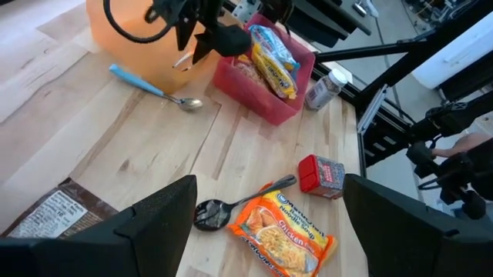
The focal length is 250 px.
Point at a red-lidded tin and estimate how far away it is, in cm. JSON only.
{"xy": [320, 171], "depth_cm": 45.2}
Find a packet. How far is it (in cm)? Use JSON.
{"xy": [290, 245], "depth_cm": 35.0}
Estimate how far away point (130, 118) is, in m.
0.377
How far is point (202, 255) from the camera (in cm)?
32.4
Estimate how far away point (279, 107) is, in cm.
48.4
